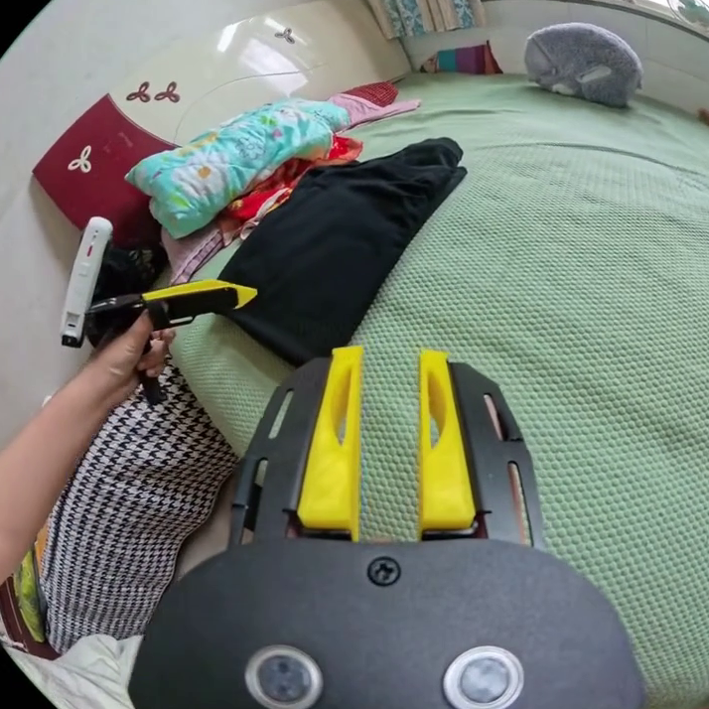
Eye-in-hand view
Depth of the point at (371, 266) from the viewer? [centimetres] Answer in a sentence. In camera coordinates, the point at (371, 266) has a depth of 32.5 cm.
Estimate the camera's range to the point at (479, 253). [centimetres] Answer in a sentence. The distance from the camera to the point at (479, 253) is 30.5 cm.
If I drew a straight line from the point at (469, 291) to the point at (226, 159), how long would it be? [centimetres] Answer in a sentence. A string stretched from the point at (469, 291) to the point at (226, 159) would measure 60.3 cm.
The point at (478, 490) vs the point at (469, 291): is the first one farther from the camera? no
